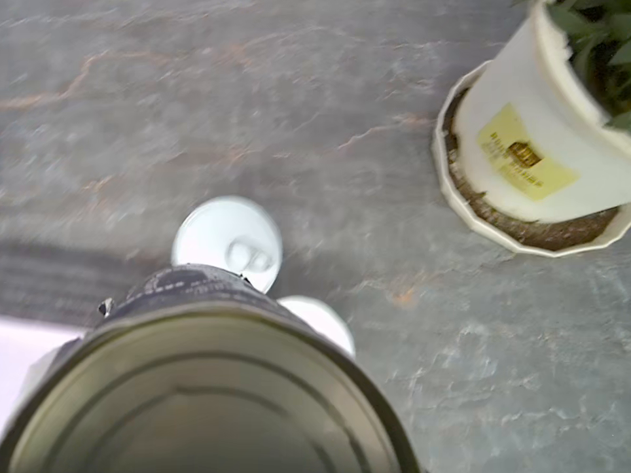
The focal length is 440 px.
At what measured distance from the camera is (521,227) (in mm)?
415

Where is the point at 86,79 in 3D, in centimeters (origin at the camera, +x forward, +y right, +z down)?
(37.1, -21.3, -13.8)

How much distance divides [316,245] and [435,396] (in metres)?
0.140

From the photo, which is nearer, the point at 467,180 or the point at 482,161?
the point at 482,161

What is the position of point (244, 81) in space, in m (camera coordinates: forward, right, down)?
(0.404, -0.068, -0.134)

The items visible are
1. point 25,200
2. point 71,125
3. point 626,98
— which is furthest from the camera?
point 71,125

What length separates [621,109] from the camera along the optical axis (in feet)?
0.929

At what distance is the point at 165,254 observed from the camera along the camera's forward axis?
35.2cm

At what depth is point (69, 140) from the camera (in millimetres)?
355

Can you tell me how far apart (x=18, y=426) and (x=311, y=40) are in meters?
0.419

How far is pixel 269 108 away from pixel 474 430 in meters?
0.292

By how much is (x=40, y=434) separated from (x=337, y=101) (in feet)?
1.272

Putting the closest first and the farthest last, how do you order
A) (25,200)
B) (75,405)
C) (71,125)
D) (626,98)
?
(75,405) → (626,98) → (25,200) → (71,125)

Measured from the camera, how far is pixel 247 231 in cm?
31.1

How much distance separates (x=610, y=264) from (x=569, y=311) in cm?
5.2

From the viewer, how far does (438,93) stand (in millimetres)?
439

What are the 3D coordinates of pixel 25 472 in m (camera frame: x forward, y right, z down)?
(0.061, -0.046, 0.036)

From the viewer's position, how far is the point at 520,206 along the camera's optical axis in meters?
0.391

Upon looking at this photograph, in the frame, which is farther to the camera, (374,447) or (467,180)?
(467,180)

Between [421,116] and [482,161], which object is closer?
[482,161]

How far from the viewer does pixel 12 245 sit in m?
0.324

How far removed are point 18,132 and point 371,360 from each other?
356mm

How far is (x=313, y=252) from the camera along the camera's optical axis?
380 millimetres
